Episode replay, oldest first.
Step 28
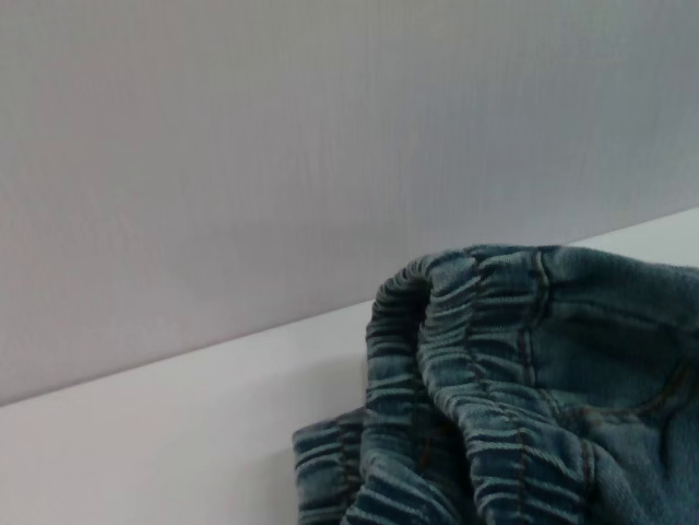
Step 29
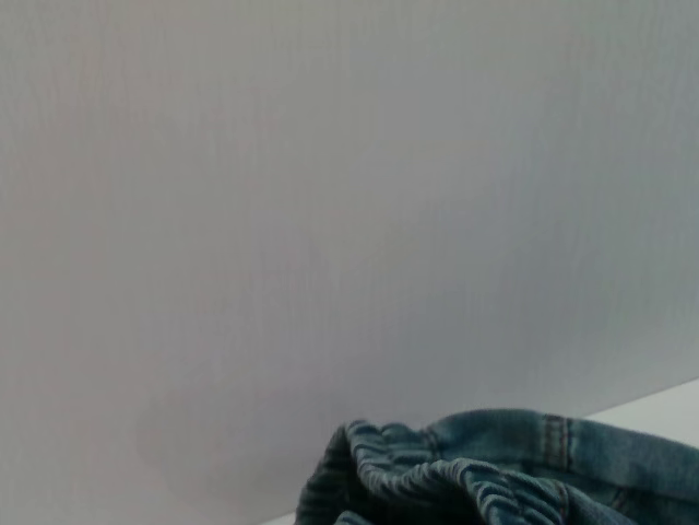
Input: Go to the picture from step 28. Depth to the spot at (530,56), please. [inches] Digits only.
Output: 10.9
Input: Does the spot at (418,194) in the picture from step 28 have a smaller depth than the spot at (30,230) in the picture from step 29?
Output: No
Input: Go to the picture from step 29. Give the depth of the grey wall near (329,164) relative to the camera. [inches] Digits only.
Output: 10.8
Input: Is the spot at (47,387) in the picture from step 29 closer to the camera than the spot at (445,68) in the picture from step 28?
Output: No
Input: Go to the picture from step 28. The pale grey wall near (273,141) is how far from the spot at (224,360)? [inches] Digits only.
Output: 5.2
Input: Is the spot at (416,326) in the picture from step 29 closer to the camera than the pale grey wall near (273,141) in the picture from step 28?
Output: No
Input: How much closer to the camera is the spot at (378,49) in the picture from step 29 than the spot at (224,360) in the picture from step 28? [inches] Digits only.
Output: 4.3
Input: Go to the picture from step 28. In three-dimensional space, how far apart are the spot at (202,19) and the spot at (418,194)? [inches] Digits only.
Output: 5.4
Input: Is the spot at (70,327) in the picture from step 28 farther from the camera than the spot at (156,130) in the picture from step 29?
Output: Yes
